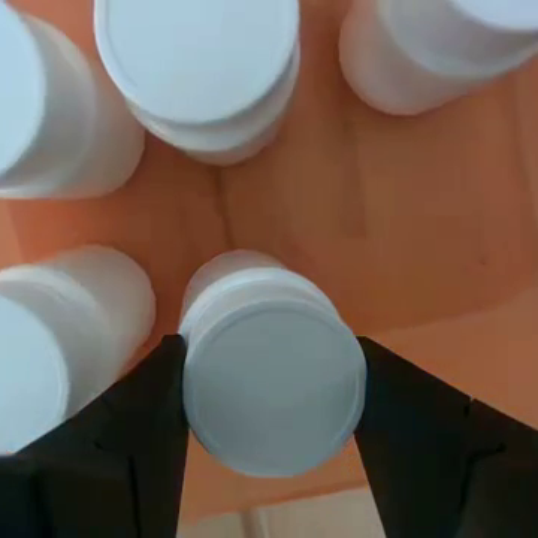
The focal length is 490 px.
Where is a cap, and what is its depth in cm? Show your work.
Location: (196, 53)
Edge pixels: (103, 62), (289, 62)
Size in the image = 289 − 103 = 186 px
Actual size ≈ 3.2 cm
Distance from the camera = focal length × actual size ÷ size in the image = 490 × 3.2 ÷ 186 = 8.4 cm
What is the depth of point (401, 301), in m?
0.161
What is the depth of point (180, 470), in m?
0.091
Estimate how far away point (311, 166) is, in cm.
15.5
